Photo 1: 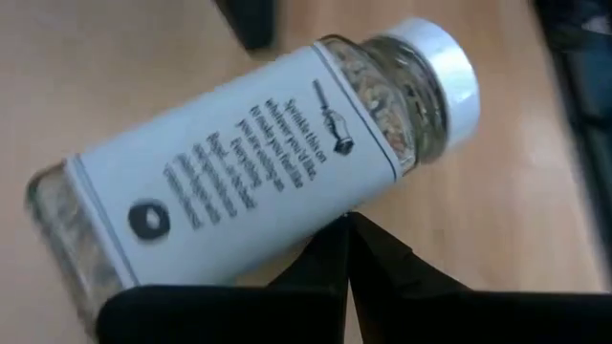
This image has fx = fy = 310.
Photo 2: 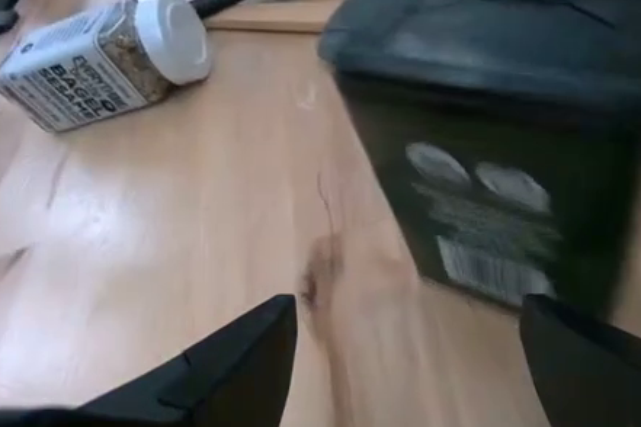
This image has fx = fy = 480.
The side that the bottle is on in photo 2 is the left.
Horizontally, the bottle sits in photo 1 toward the left.
